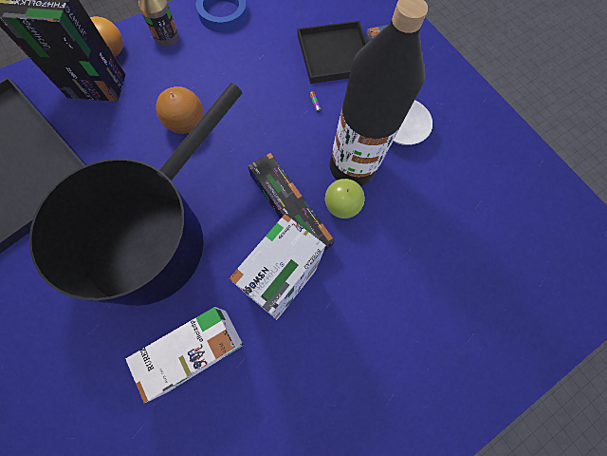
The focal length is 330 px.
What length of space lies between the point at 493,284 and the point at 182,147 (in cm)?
54.4

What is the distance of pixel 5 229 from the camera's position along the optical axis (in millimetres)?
542

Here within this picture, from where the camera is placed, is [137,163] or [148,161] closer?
[137,163]

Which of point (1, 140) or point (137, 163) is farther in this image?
point (1, 140)

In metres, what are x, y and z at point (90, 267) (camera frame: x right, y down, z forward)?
(-0.345, 0.064, 0.527)

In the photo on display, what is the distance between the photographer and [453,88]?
673mm

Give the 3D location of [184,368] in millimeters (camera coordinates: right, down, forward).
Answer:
(-152, 179, 416)

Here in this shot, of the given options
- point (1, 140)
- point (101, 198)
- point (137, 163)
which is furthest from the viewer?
point (1, 140)

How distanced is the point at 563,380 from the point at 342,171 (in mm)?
1311

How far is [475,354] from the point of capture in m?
0.513

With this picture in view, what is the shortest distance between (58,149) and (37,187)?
7.8 centimetres

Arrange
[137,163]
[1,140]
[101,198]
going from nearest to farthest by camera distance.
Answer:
[137,163]
[101,198]
[1,140]

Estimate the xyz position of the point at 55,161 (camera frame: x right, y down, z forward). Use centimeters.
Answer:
(-44.5, -12.0, 58.4)

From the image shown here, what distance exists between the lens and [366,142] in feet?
1.507

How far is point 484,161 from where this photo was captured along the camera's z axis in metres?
0.622

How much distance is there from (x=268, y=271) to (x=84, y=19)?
516 mm

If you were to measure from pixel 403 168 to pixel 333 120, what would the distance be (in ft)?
0.543

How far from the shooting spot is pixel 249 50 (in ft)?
2.240

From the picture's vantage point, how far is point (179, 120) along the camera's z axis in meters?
0.559

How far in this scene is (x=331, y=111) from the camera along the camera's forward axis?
644 millimetres

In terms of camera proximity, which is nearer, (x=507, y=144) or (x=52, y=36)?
(x=52, y=36)

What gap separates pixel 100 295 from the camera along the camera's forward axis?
0.490m

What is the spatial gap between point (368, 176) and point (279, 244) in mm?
252
